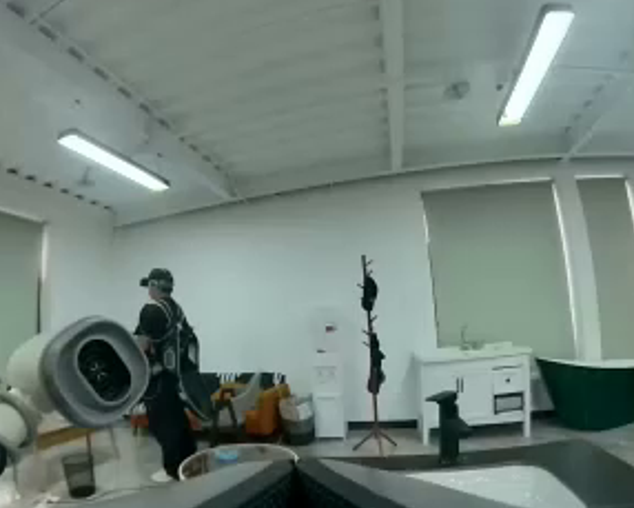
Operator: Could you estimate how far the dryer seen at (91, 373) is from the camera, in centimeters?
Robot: about 17.2 centimeters
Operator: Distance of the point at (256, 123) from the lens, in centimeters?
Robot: about 269.7 centimeters
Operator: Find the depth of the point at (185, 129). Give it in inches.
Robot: about 103.9 inches
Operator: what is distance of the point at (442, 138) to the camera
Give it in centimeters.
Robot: about 315.1 centimeters
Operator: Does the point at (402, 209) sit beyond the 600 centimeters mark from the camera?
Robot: no
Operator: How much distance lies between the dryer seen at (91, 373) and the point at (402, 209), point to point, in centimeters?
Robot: about 349.2 centimeters
